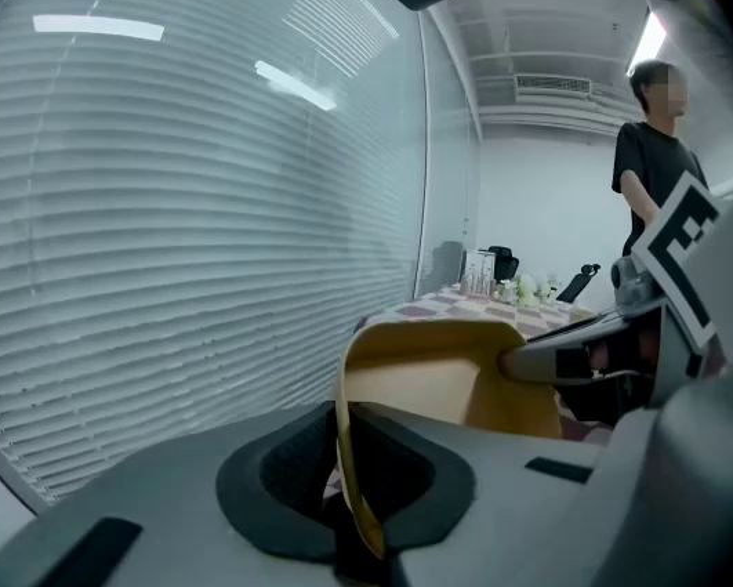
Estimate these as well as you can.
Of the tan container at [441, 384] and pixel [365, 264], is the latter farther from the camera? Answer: yes
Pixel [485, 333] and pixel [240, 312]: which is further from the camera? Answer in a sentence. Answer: Between pixel [485, 333] and pixel [240, 312], the object deeper in the scene is pixel [240, 312].
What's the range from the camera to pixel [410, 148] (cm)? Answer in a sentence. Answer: Along the camera's viewing axis, pixel [410, 148] is 59.8 cm out.
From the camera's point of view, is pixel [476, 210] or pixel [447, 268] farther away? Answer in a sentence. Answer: Between pixel [447, 268] and pixel [476, 210], the one lying at greater depth is pixel [476, 210].
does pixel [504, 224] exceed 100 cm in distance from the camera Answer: yes
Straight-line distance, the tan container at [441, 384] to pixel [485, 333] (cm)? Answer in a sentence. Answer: The distance from the tan container at [441, 384] to pixel [485, 333] is 5.0 cm.
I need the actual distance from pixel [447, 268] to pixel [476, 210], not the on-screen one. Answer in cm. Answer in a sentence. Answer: The actual distance between pixel [447, 268] and pixel [476, 210] is close to 148.5 cm.
